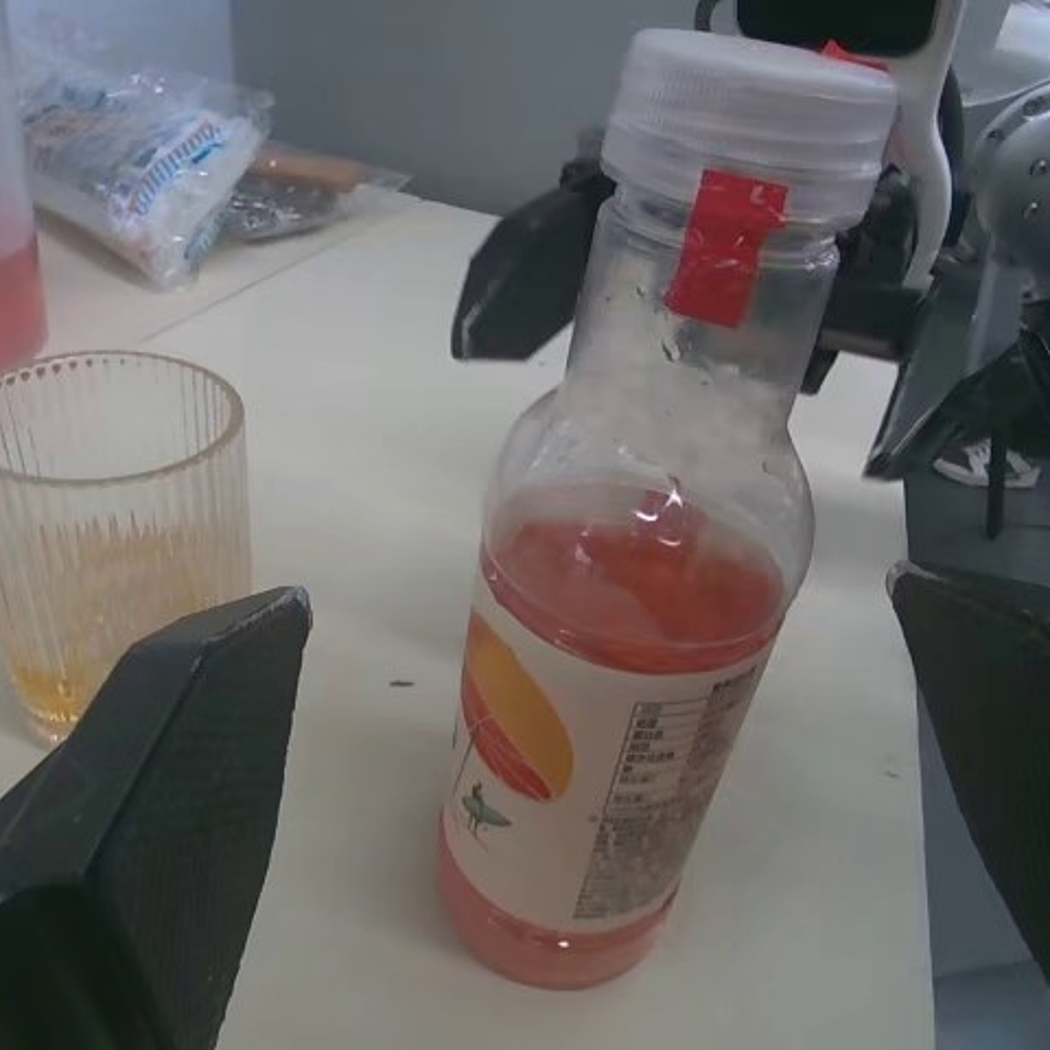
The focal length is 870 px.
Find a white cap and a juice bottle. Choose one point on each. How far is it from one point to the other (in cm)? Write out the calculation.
White cap: pixel (782, 114), depth ≈ 11.6 cm
Juice bottle: pixel (646, 545), depth ≈ 14.7 cm
Difference in the image plane ≈ 6.1 cm
Depth difference = 14.7 - 11.6 = 3.1 cm
Distance = √(difference in the image plane² + depth difference²) = √(6.1² + 3.1²) = 6.8 cm
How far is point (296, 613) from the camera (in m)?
0.095
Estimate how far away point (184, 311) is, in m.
0.484
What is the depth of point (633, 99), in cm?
12.5
